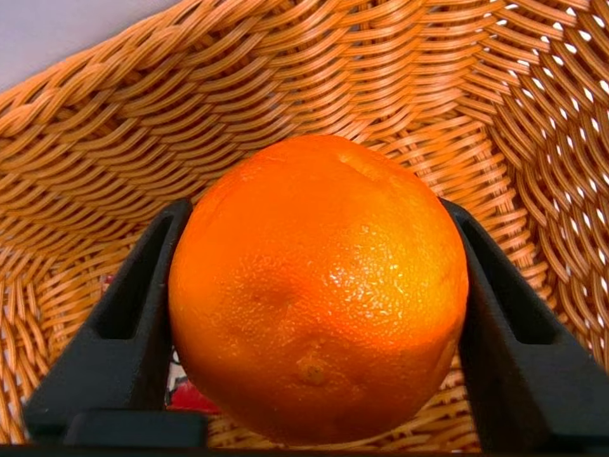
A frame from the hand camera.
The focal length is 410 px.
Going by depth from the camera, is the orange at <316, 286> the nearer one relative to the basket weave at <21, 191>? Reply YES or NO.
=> YES.
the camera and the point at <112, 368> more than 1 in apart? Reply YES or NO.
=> YES.
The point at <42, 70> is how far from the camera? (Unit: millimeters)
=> 124 mm.
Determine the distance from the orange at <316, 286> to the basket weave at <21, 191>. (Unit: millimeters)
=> 132 mm.
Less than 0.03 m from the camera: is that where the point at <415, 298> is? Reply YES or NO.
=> NO.
